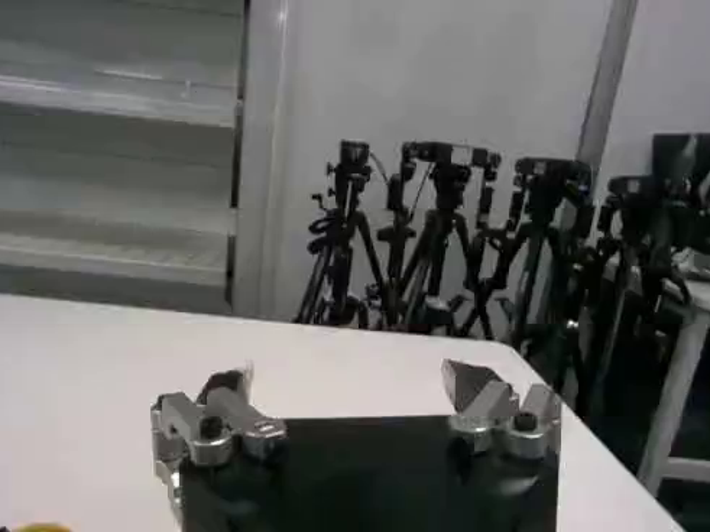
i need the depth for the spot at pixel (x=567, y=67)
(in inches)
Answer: Around 63.5 in.
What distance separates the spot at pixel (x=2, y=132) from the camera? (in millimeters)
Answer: 1369 mm or so.
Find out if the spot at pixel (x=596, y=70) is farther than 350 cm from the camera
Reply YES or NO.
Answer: NO
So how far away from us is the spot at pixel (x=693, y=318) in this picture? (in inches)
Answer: Roughly 48.4 in.
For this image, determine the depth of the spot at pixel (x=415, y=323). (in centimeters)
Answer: Its depth is about 128.8 cm.
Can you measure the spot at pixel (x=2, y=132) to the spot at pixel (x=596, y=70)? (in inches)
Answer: Best guess: 74.1 in.
